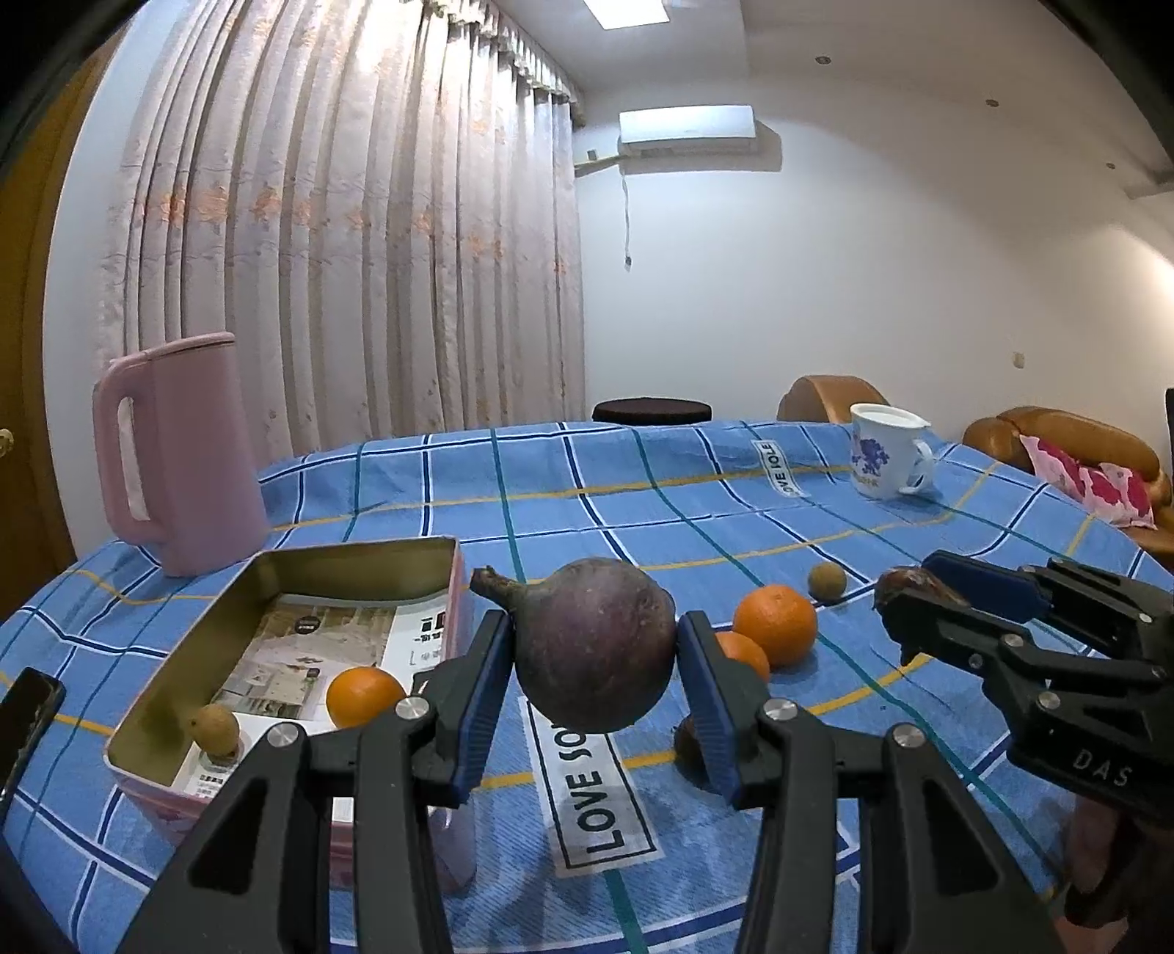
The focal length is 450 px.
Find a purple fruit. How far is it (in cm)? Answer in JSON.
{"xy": [594, 646], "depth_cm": 10.3}
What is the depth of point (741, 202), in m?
2.093
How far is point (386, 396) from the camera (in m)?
1.318
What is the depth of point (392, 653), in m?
0.229
